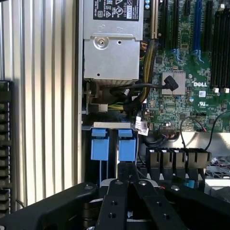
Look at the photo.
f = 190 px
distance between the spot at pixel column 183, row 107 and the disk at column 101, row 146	21.4 cm.
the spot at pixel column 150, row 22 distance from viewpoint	34.9 cm.
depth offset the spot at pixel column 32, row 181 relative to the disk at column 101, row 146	16.4 cm.
